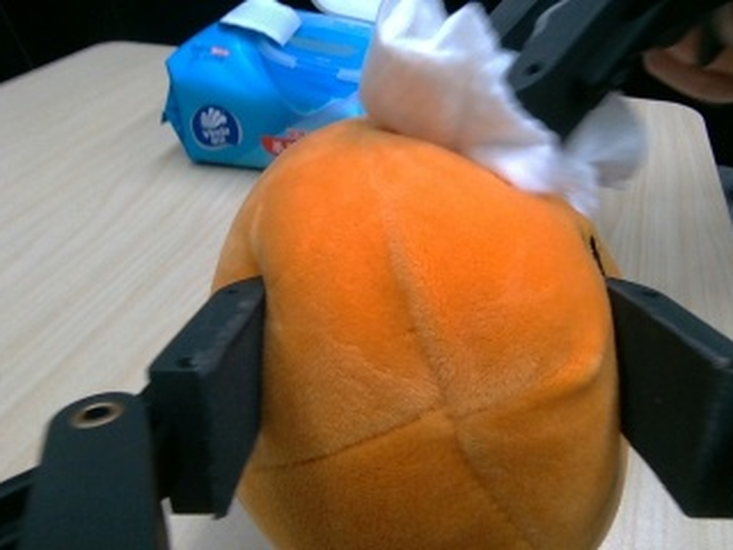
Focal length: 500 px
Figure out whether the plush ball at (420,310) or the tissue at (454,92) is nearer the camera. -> The plush ball.
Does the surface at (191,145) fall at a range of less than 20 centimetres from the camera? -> No.
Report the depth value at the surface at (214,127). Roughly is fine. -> 31 centimetres.
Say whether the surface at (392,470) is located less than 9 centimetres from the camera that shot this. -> Yes.
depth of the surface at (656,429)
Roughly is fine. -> 8 centimetres.
